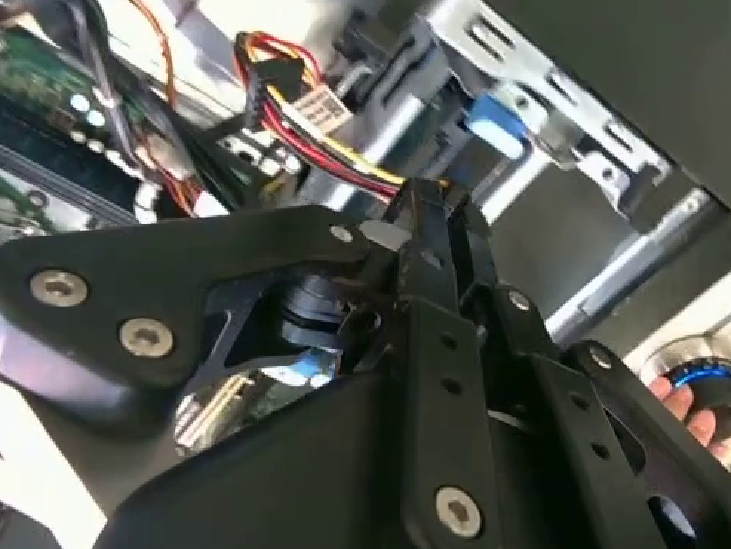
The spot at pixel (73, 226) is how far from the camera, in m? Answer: The depth is 0.347 m.
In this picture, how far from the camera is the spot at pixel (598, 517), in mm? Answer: Approximately 70 mm.
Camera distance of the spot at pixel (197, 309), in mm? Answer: The camera is 80 mm from the spot at pixel (197, 309).
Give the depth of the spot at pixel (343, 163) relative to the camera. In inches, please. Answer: Around 6.6 in.
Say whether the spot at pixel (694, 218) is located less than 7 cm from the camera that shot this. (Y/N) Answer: N
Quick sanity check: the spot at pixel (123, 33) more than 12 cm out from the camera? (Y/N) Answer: Y
